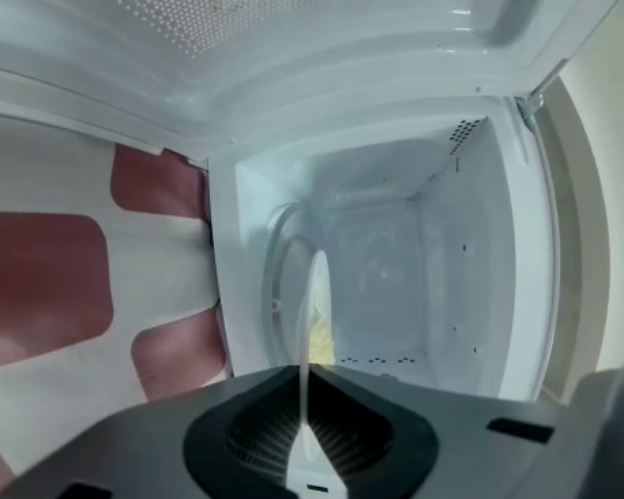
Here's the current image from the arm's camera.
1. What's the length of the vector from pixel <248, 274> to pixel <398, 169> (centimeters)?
22.1 centimeters.
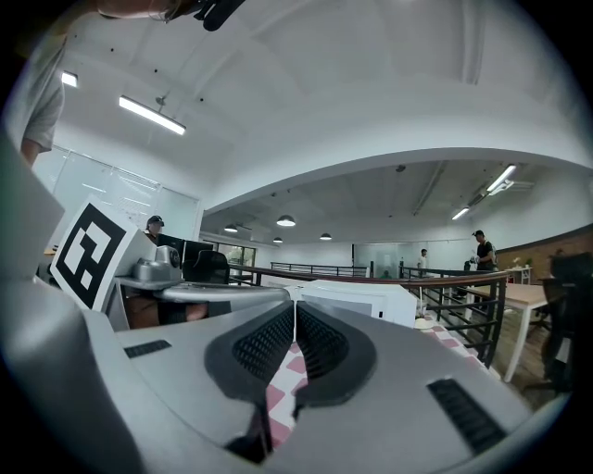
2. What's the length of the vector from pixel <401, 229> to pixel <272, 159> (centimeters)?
522.6 centimeters.
